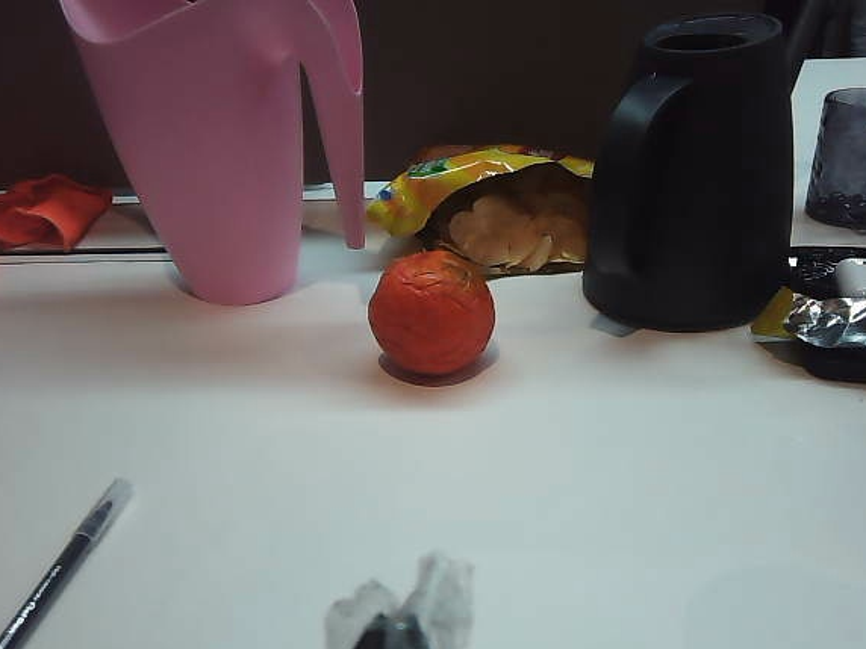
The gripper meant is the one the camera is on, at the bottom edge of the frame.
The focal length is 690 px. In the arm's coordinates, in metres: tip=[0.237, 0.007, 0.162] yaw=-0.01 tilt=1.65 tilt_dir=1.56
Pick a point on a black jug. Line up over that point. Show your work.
Black jug: at (695, 176)
Spot straight below the gripper: below the image
Offset right in the image ≈ 0.136 m
Offset up in the image ≈ 0.336 m
Image right, in the arm's axes = (cos(yaw), sin(yaw)) = (cos(-0.01), sin(-0.01)) = (1.000, -0.010)
Image up, in the arm's axes = (-sin(yaw), cos(yaw)) = (0.010, 1.000)
Move = offset right × image right + offset up × image up = 0.136 × (1.000, -0.010) + 0.336 × (0.010, 1.000) = (0.139, 0.335) m
New position = tip + move = (0.237, 0.007) + (0.139, 0.335) = (0.376, 0.342) m
Length of the move = √(0.139² + 0.335²) = 0.363 m
Already lined up (within 0.02 m)? 0.363 ≥ 0.02, so no
